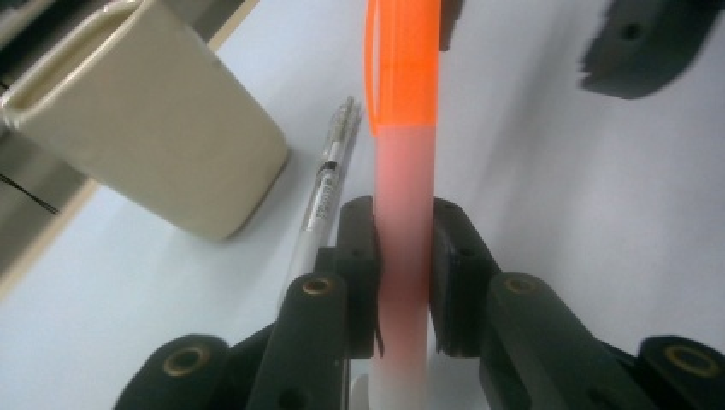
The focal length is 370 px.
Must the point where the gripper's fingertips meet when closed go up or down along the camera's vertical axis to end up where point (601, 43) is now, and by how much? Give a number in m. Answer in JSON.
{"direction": "up", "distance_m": 0.039}

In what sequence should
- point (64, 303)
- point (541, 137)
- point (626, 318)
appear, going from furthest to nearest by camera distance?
point (64, 303) → point (541, 137) → point (626, 318)

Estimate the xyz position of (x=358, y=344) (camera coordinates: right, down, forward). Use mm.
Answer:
(-1, 28, 76)

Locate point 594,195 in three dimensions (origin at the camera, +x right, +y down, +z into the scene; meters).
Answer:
(0.088, -0.004, 0.140)

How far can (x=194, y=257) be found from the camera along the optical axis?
0.226 meters

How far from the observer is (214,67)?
17.9cm

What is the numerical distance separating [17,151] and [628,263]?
1.524 m

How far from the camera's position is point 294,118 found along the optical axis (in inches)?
10.19

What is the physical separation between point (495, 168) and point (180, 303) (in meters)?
0.184

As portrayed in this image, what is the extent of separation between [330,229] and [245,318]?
0.200ft

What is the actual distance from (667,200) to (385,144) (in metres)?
0.115

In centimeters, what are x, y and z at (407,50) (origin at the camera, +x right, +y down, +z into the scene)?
(0.9, -3.0, 7.1)

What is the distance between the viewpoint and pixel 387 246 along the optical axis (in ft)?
0.260

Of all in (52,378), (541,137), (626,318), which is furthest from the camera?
(52,378)

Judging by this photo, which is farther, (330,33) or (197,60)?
(330,33)

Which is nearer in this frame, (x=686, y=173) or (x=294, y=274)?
(x=686, y=173)

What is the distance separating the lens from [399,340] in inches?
3.28

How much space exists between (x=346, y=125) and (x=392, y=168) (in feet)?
0.495

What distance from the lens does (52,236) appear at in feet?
1.253

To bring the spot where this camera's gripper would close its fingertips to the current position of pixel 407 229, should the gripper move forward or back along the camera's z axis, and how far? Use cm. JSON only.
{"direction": "back", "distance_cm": 3.7}

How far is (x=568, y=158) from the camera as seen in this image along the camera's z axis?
0.503 ft

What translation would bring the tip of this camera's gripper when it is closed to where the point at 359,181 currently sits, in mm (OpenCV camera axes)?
(-11, -20, 85)

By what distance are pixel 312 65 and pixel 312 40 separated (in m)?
0.039

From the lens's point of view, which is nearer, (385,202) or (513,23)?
(385,202)

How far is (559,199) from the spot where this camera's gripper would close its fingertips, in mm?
76

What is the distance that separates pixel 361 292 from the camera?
2.78 inches

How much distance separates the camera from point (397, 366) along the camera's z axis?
8.5 centimetres
